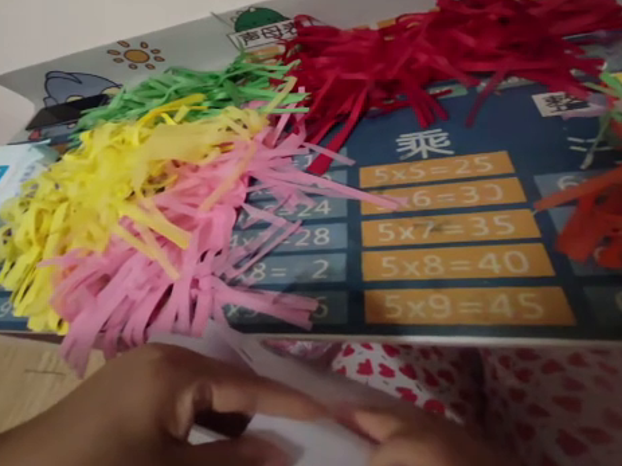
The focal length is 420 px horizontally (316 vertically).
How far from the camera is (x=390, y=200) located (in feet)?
1.316

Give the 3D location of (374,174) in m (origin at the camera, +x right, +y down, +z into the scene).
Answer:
(0.063, -0.078, 0.421)

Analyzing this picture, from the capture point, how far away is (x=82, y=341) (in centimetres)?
43.8

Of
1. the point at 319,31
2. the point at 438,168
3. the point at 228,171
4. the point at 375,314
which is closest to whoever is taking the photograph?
the point at 375,314

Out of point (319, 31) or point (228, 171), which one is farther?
point (319, 31)

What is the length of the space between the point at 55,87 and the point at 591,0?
0.843m

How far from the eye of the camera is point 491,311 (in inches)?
13.28

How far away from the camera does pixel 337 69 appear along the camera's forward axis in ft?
1.490

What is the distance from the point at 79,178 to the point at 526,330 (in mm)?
507

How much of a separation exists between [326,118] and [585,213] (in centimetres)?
27.9

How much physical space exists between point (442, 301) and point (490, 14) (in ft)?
1.280

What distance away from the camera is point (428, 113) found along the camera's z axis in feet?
1.398

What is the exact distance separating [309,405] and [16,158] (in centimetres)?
60.8

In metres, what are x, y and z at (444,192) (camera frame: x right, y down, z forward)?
(0.119, -0.049, 0.386)

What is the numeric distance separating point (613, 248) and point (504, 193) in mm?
87

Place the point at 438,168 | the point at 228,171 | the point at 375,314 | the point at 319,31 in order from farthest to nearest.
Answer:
the point at 319,31, the point at 228,171, the point at 438,168, the point at 375,314

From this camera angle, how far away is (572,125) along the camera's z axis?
37.0cm

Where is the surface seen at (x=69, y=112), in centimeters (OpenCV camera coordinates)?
(-48.1, -30.8, 77.0)

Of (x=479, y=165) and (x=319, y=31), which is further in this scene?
(x=319, y=31)

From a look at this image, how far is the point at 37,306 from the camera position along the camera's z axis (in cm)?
47.0

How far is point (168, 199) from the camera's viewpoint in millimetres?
446

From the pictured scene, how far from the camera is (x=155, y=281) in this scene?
0.425 metres
